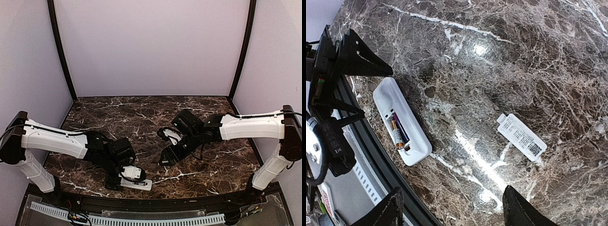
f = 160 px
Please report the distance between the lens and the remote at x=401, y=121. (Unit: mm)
205
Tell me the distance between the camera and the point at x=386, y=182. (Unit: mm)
253
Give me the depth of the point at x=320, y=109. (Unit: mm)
160
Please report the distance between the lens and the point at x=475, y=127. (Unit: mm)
185
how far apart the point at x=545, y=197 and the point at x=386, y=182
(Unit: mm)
250
